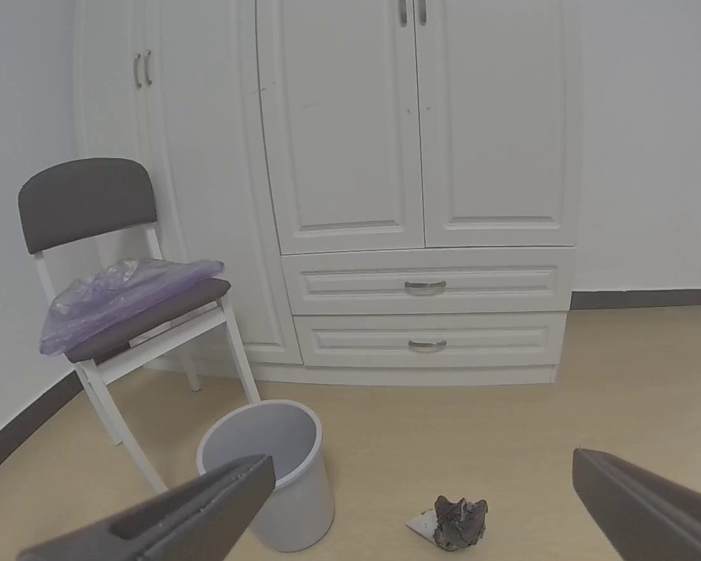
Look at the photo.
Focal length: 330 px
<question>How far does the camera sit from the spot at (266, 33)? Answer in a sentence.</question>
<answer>Measured from the camera, the spot at (266, 33) is 728 mm away.</answer>
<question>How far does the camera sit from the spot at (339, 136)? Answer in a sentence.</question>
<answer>Measured from the camera, the spot at (339, 136) is 778 mm away.</answer>
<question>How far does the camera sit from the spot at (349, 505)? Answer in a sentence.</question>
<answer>Measured from the camera, the spot at (349, 505) is 625 mm away.</answer>
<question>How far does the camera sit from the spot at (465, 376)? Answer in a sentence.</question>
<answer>Measured from the camera, the spot at (465, 376) is 922 mm away.</answer>
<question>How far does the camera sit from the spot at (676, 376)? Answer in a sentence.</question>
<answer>Measured from the camera, the spot at (676, 376) is 723 mm away.</answer>
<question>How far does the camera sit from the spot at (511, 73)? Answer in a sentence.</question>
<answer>Measured from the camera, the spot at (511, 73) is 621 mm away.</answer>
